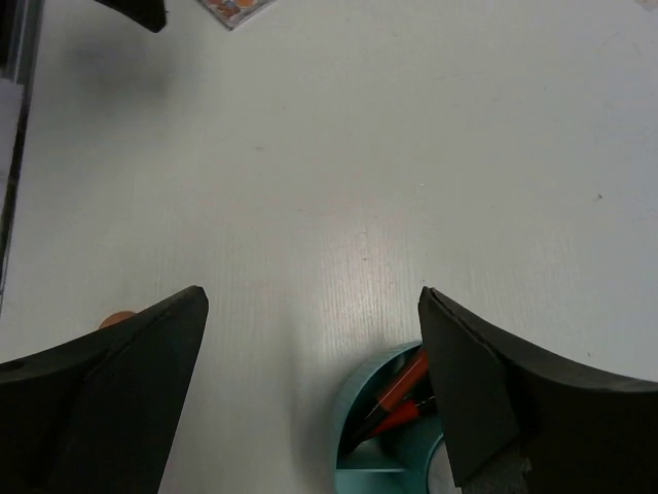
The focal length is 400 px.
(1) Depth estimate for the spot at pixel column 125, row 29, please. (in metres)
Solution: The spot at pixel column 125, row 29 sits about 0.386 m away.
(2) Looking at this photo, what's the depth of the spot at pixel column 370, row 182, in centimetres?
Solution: That's 36.9 cm.
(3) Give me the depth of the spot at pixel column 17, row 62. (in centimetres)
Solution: Looks like 36.7 cm.
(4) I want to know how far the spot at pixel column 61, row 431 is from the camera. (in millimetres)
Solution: 70 mm.
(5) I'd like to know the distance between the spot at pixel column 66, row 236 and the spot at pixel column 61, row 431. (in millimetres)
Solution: Looks like 315 mm.
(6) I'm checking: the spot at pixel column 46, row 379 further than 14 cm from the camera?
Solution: No.
